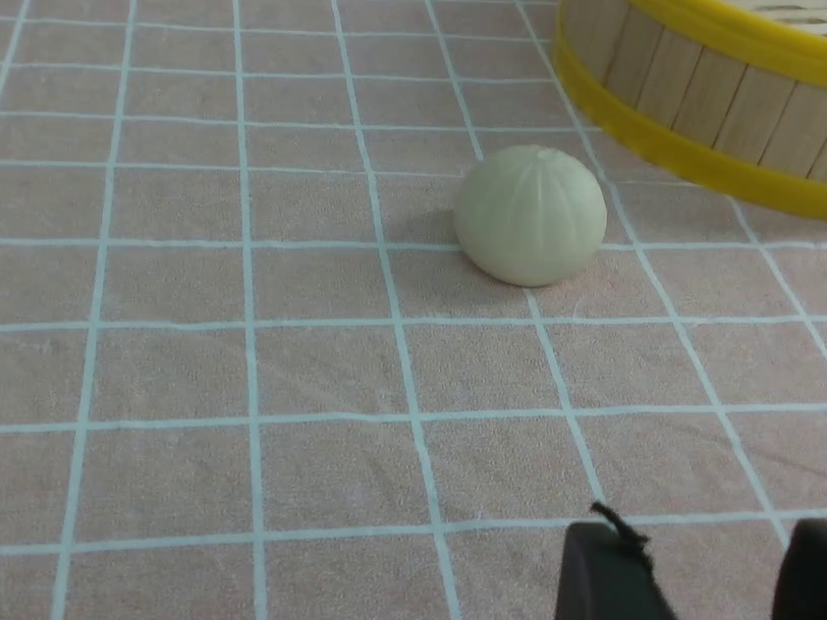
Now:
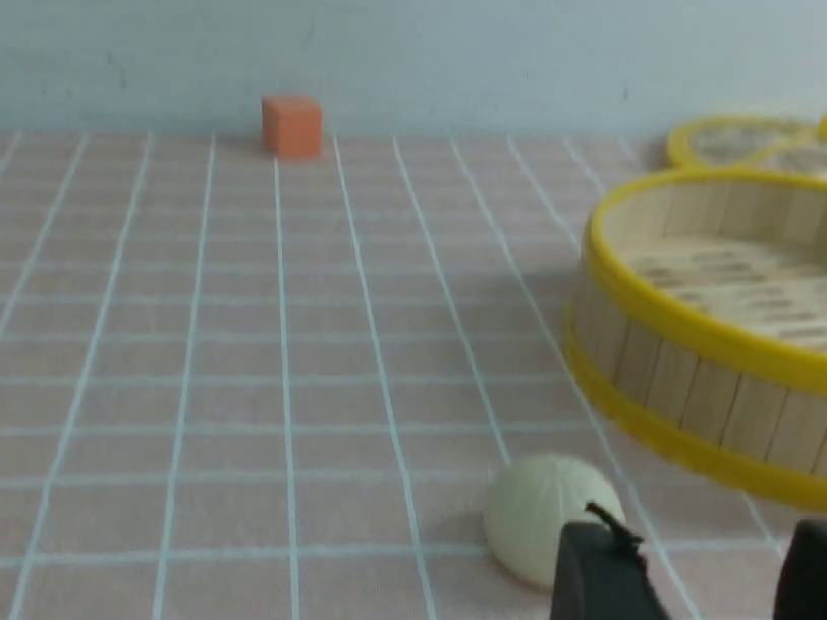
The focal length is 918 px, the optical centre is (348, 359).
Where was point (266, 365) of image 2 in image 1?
[216, 59]
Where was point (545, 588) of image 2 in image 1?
[520, 285]
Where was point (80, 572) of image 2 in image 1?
[11, 255]
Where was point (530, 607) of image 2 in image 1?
[500, 301]
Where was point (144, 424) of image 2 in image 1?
[79, 110]
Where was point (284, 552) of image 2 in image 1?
[237, 245]
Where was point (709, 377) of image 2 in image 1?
[710, 68]
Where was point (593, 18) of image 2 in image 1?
out of view
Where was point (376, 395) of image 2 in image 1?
[340, 92]
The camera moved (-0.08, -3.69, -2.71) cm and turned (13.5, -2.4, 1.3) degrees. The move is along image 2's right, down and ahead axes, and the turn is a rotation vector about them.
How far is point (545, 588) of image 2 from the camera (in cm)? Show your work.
Match in image 1: (520, 285)
Lens distortion: small
Corrected for the turn = (520, 285) rotated by (-13.5, 2.4, -1.3) degrees = (563, 499)
Parallax in y = 499 − 588 = -89 px
Pixels from centre = 499 − 359 = 140 px
Depth = (focal length × move down − pixels from centre × move ahead) ÷ parallax = (918 × (-3.69) − 140 × (-2.71)) ÷ (-89) = (-3387.42 − (-379.4)) ÷ (-89) = -3008.02 ÷ (-89) = 33.8 cm
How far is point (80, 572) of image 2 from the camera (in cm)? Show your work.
Match in image 1: (11, 255)
Lens distortion: small
Corrected for the turn = (11, 255) rotated by (-13.5, 2.4, -1.3) degrees = (54, 479)
Parallax in y = 479 − 572 = -93 px
Pixels from centre = 479 − 359 = 120 px
Depth = (focal length × move down − pixels from centre × move ahead) ÷ parallax = (918 × (-3.69) − 120 × (-2.71)) ÷ (-93) = (-3387.42 − (-325.2)) ÷ (-93) = -3062.22 ÷ (-93) = 32.9 cm
